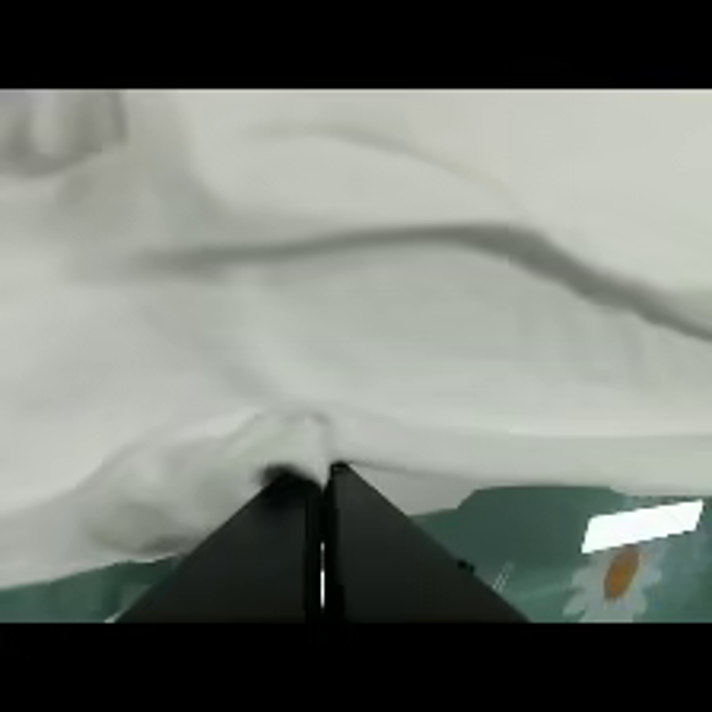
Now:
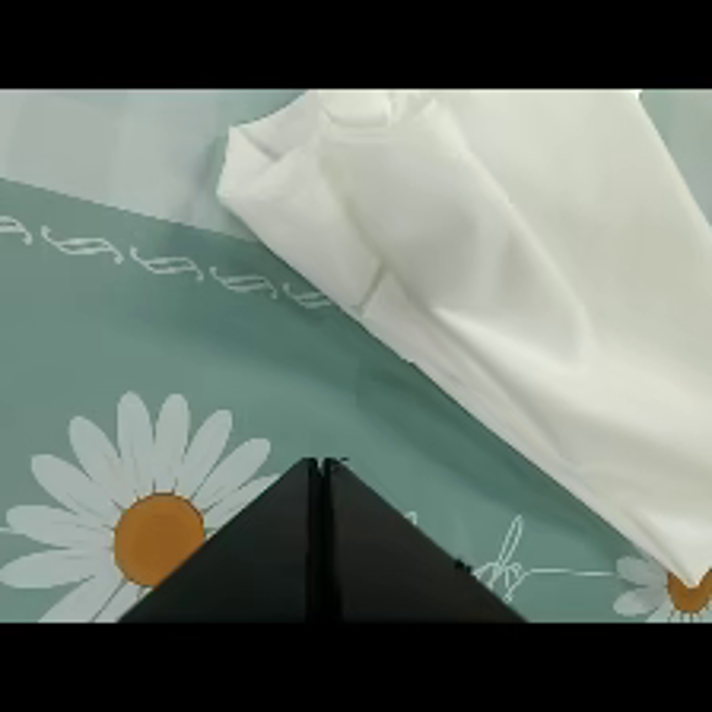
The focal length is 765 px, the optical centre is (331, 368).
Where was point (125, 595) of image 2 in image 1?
out of view
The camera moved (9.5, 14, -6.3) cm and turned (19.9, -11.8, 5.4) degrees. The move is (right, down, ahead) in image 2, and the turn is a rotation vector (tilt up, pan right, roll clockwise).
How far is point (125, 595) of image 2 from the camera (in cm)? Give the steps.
In image 1: out of view, so can't triangulate
Depth ≈ 29.8 cm
